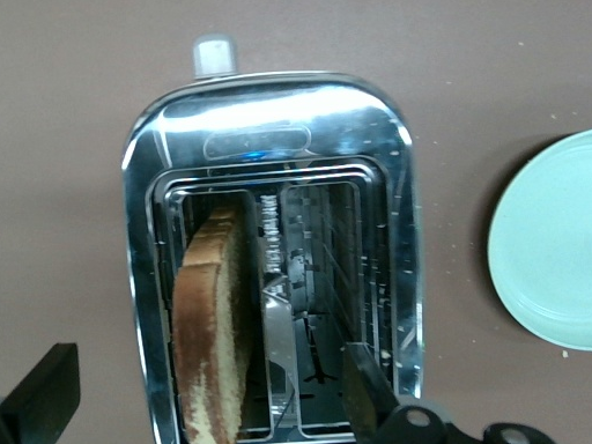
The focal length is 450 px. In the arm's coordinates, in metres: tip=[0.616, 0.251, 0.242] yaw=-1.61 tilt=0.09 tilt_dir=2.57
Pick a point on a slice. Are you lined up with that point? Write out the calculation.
Slice: pixel (212, 323)
Going straight down, the gripper lands at: (220, 313)
Gap right in the image ≈ -0.003 m
Gap up in the image ≈ -0.002 m
Image right, in the arm's axes = (cos(yaw), sin(yaw)) = (cos(-1.61), sin(-1.61)) = (-0.039, -0.999)
Image up, in the arm's axes = (-sin(yaw), cos(yaw)) = (0.999, -0.039)
Move = gap right × image right + gap up × image up = -0.003 × (-0.039, -0.999) + (-0.002) × (0.999, -0.039) = (-0.002, 0.003) m
Goal = tip + move = (0.616, 0.251) + (-0.002, 0.003) = (0.614, 0.254) m
Length of the move = √((-0.002)² + 0.003²) = 0.004 m
Lined up (within 0.02 m)? 0.004 < 0.02, so yes
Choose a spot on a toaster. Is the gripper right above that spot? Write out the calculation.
Toaster: pixel (304, 148)
Going straight down, the gripper lands at: (220, 313)
Gap right in the image ≈ 0.039 m
Gap up in the image ≈ 0.069 m
Image right, in the arm's axes = (cos(yaw), sin(yaw)) = (cos(-1.61), sin(-1.61)) = (-0.039, -0.999)
Image up, in the arm's axes = (-sin(yaw), cos(yaw)) = (0.999, -0.039)
Move = gap right × image right + gap up × image up = 0.039 × (-0.039, -0.999) + 0.069 × (0.999, -0.039) = (0.067, -0.042) m
Goal = tip + move = (0.616, 0.251) + (0.067, -0.042) = (0.683, 0.209) m
Length of the move = √(0.067² + (-0.042)²) = 0.079 m
Lined up (within 0.02 m)? 0.079 ≥ 0.02, so no
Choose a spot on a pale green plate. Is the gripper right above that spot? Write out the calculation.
Pale green plate: pixel (549, 224)
Going straight down, the gripper lands at: (220, 313)
Gap right in the image ≈ 0.276 m
Gap up in the image ≈ -0.019 m (measured parallel to the ground, though from here the point appears above the landing spot)
Image right, in the arm's axes = (cos(yaw), sin(yaw)) = (cos(-1.61), sin(-1.61)) = (-0.039, -0.999)
Image up, in the arm's axes = (-sin(yaw), cos(yaw)) = (0.999, -0.039)
Move = gap right × image right + gap up × image up = 0.276 × (-0.039, -0.999) + (-0.019) × (0.999, -0.039) = (-0.030, -0.275) m
Goal = tip + move = (0.616, 0.251) + (-0.030, -0.275) = (0.586, -0.024) m
Length of the move = √((-0.030)² + (-0.275)²) = 0.277 m
Lined up (within 0.02 m)? 0.277 ≥ 0.02, so no
